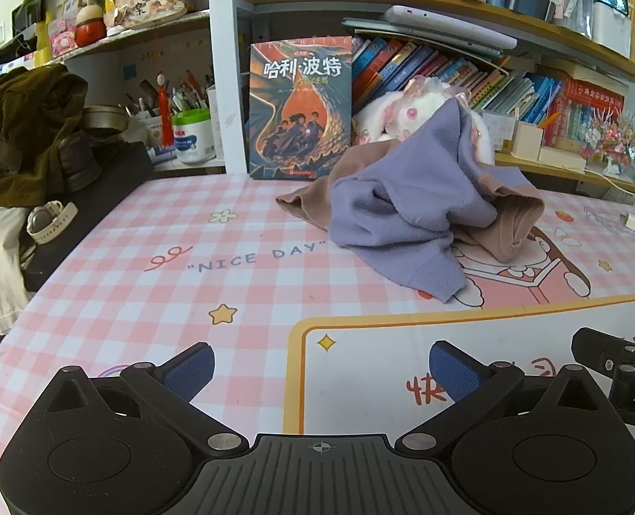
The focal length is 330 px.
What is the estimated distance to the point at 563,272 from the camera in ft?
1.062

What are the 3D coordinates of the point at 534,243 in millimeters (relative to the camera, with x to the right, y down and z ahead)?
(290, -21, 377)

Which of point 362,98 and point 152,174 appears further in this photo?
point 152,174

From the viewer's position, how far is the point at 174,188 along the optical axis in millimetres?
525

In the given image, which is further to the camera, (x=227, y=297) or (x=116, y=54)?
(x=116, y=54)

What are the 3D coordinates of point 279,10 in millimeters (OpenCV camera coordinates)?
(-74, -472, 502)

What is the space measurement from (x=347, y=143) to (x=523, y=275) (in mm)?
307

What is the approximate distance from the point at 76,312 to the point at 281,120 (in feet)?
1.294

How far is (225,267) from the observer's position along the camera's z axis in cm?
34.3

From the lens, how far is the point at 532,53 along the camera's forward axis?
1.747 feet

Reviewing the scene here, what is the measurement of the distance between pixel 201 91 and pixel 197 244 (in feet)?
1.575

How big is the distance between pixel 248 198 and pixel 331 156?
0.141 metres

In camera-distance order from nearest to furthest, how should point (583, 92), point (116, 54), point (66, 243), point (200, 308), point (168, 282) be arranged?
point (200, 308) < point (168, 282) < point (66, 243) < point (583, 92) < point (116, 54)

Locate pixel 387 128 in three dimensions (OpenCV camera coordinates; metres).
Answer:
(0.106, -0.199, 0.476)

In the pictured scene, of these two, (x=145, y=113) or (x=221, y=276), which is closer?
(x=221, y=276)

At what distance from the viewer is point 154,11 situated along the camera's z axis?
1.280 feet

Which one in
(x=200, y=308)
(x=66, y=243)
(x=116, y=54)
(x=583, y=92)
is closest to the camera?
(x=200, y=308)

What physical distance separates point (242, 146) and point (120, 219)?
23.4 cm

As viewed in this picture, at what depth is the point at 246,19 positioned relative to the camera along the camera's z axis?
55.0 centimetres

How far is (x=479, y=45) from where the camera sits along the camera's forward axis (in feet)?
1.406

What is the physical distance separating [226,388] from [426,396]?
14.5cm

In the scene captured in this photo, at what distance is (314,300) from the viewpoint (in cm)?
30.1

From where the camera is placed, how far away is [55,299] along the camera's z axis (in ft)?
0.976
